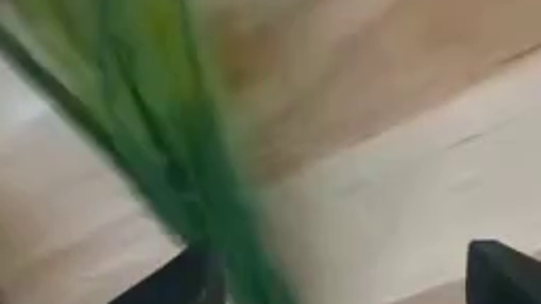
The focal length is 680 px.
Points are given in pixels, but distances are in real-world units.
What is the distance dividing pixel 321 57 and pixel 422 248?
5.4cm

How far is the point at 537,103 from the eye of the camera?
14.6 centimetres

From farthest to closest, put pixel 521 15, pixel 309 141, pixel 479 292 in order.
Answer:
pixel 309 141
pixel 521 15
pixel 479 292

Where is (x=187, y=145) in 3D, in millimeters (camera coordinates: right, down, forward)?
(-19, -1, 158)

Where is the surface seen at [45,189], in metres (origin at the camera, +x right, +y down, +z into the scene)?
(-0.061, 0.010, 0.186)

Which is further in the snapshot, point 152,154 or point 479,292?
point 152,154

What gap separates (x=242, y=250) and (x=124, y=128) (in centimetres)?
4.3

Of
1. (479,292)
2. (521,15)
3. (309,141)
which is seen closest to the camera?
(479,292)

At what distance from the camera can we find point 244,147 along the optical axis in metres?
0.167

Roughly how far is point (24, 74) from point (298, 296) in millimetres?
91

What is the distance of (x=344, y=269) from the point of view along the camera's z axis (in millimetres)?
175

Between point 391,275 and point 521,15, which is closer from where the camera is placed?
point 521,15

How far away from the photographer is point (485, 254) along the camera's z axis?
0.324 feet

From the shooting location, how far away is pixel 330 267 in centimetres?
17.6

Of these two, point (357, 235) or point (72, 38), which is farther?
point (357, 235)

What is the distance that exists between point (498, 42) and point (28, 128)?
118 millimetres

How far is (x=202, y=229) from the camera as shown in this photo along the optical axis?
166 millimetres

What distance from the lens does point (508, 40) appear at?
0.465 ft

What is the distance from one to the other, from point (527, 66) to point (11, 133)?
0.423 feet

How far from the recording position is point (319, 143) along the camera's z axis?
16.2 cm

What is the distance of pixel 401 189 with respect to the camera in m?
0.162

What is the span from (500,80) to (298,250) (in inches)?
2.60

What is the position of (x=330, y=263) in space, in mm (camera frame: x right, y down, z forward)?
(15, 29, 175)
